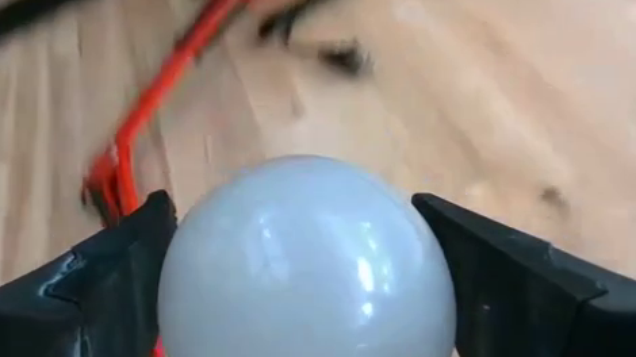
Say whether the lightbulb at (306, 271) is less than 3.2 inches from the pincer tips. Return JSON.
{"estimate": true}
